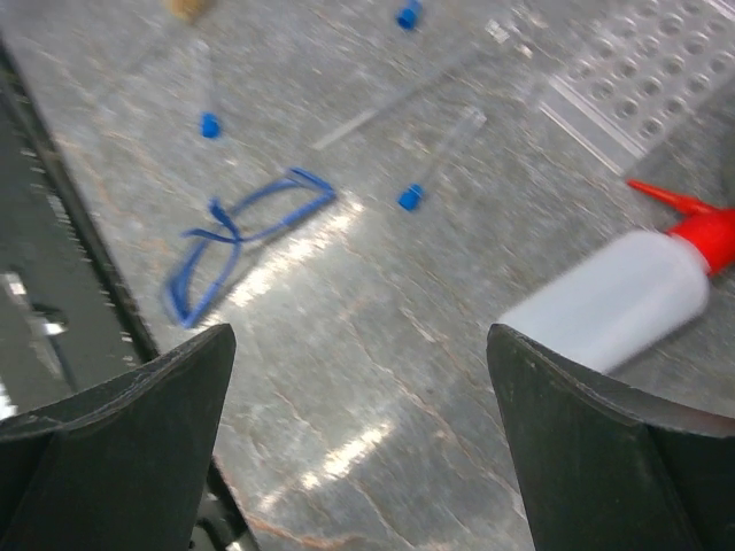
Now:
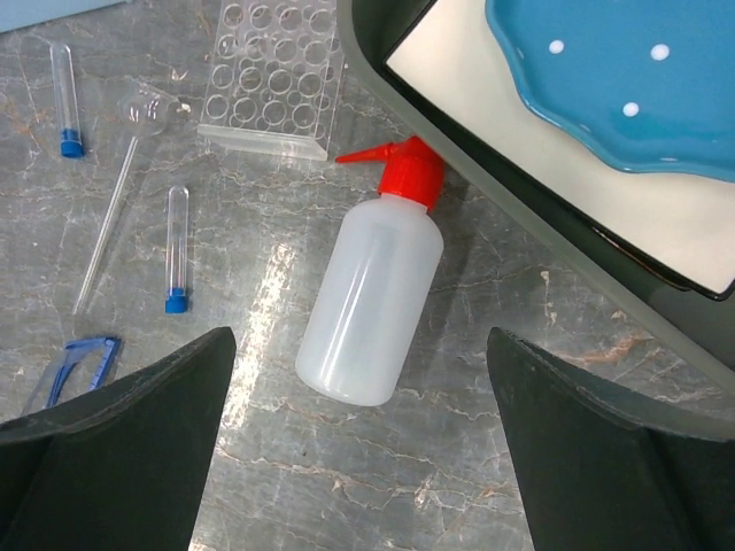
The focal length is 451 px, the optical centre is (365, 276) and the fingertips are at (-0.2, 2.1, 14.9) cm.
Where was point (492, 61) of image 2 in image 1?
out of view
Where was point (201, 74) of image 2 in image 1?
[560, 33]
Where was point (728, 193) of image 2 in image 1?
out of view
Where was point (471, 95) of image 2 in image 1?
out of view
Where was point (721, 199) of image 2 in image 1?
out of view
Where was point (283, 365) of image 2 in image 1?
[463, 310]
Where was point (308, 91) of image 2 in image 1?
[667, 112]
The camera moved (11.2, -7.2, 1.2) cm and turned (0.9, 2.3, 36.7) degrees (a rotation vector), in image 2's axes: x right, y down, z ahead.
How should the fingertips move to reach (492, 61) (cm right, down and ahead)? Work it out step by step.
Same point in image 1: out of view, so can't triangulate
Depth by eye: about 24.3 cm
Right of the camera = (x - centre x) * depth / focal length = (492 - 365) * 24.3 / 451 = 6.8 cm
Down from the camera = (y - centre y) * depth / focal length = (61 - 276) * 24.3 / 451 = -11.6 cm
Offset = (right, down, depth) - fingertips = (6.8, -11.6, 24.3) - (-0.2, 2.1, 14.9) = (7.0, -13.7, 9.4) cm
Between the fingers? no
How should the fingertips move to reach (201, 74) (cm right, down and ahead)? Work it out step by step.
Same point in image 1: (560, 33)
Lens distortion: small
Without the rotation = (560, 33) rotated by (-0.9, -2.3, -36.7) degrees = (361, -18)
Parallax in x = 361 - 201 = 160 px
Pixels from centre = 361 - 365 = -4 px
Depth = (focal length * move right - pixels from centre * move ahead) / parallax = (451 * 11.2 - (-4) * 1.2) / 160 = (5051.2 - (-4.8)) / 160 = 5056 / 160 = 31.6 cm
Right of the camera: about -11.6 cm
Down from the camera: about -14.4 cm
Offset = (right, down, depth) - fingertips = (-11.6, -14.4, 31.6) - (-0.2, 2.1, 14.9) = (-11.4, -16.5, 16.7) cm
Between the fingers? no
